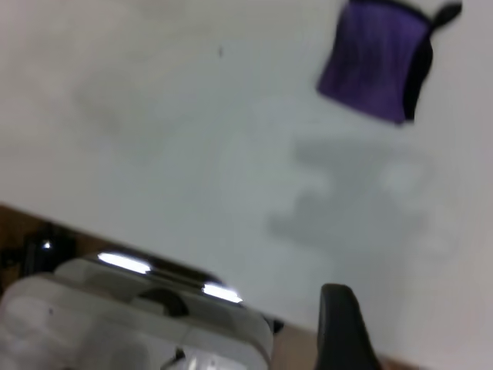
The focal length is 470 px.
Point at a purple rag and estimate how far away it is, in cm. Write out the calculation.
Position in the image: (377, 62)
Edge pixels: (336, 27), (431, 65)
Size in the image = sqrt((431 - 336)**2 + (65 - 27)**2) = 102 px
Physical size ~ 10.4 cm
Distance = focal length * physical size / size in the image = 470 * 10.4 / 102 = 47.9 cm
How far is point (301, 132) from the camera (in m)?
0.506
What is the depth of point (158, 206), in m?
0.529
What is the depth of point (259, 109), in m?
0.509
